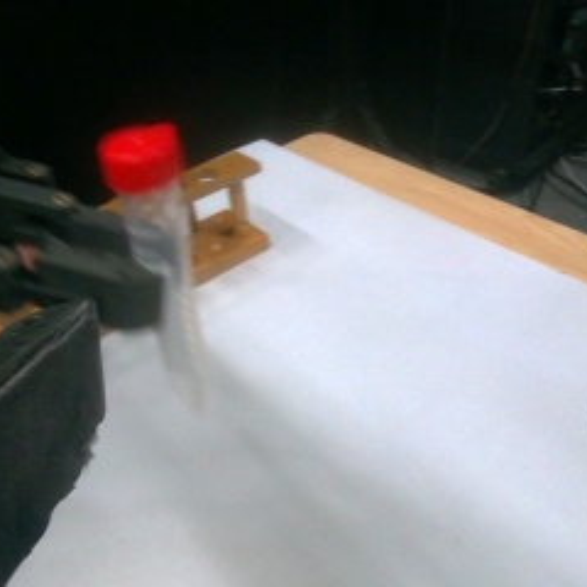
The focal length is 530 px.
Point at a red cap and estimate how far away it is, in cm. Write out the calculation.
Pixel: (138, 150)
Endpoints: (102, 166), (179, 151)
Size in the image = √((179 - 102)² + (166 - 151)²) = 78 px
Physical size ≈ 2.2 cm
Depth = focal length · physical size / size in the image = 530 · 2.2 / 78 = 14.9 cm
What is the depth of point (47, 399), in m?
0.074
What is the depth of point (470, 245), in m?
0.475
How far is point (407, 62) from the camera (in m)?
1.551
